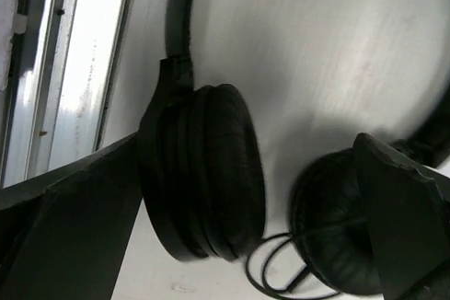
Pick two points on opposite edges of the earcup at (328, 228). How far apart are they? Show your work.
Real size ≈ 6.3 cm
Edge pixels: (315, 161), (342, 292)
Apparent size = √((342 - 315)² + (292 - 161)²) = 134 px
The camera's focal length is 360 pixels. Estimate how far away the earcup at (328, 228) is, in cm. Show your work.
Depth = focal length · real size / apparent size = 360 · 6.3 / 134 = 16.9 cm
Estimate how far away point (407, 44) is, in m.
0.187
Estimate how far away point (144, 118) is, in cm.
13.4
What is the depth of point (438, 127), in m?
0.200
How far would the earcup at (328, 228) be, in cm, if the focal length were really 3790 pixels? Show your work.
Depth = focal length · real size / apparent size = 3790 · 6.3 / 134 = 178.2 cm
